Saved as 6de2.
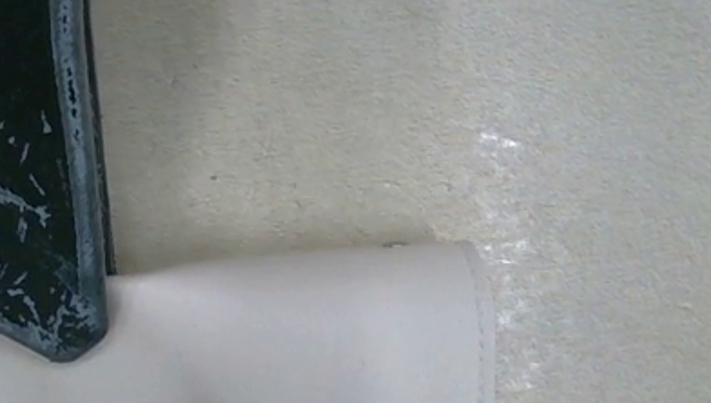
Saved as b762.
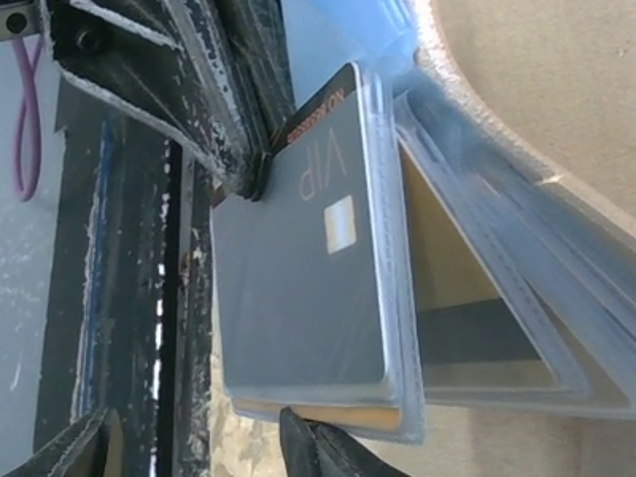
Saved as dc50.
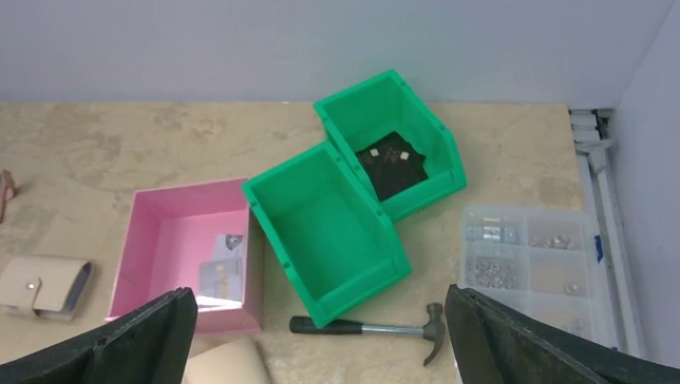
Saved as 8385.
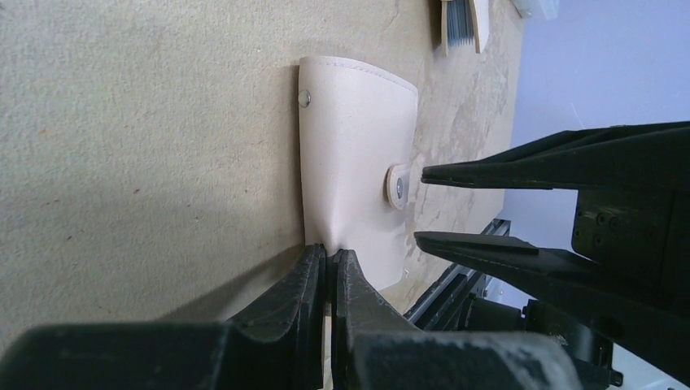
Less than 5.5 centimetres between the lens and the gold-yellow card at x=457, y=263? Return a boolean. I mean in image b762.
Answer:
False
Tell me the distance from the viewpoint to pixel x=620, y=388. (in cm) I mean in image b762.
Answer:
12.7
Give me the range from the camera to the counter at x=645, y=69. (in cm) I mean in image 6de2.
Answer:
19.2
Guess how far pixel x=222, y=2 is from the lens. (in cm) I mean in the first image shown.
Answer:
17.1
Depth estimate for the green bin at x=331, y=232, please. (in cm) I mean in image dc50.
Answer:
57.7
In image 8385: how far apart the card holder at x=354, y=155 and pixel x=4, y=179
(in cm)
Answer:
10.5
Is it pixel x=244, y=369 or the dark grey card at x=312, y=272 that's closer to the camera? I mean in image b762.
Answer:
dark grey card at x=312, y=272
